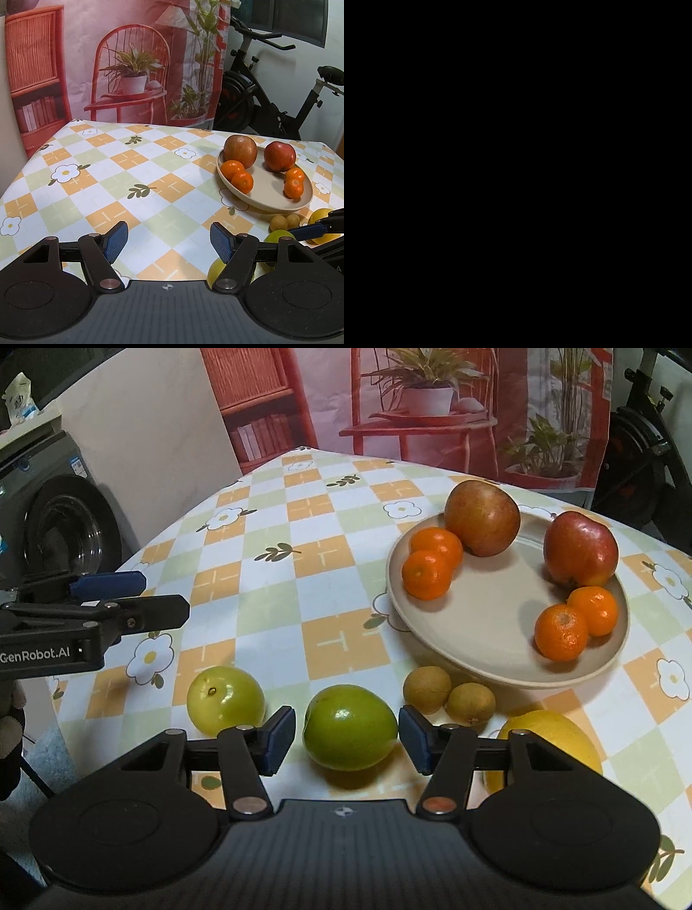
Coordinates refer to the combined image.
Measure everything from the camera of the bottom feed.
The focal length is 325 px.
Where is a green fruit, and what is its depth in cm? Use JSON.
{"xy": [349, 728], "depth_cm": 12.6}
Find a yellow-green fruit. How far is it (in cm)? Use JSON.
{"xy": [225, 699], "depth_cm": 16.6}
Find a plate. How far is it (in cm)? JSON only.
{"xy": [489, 612], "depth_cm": 22.0}
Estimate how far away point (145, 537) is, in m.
1.123
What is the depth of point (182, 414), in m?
0.809
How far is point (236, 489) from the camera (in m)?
0.466
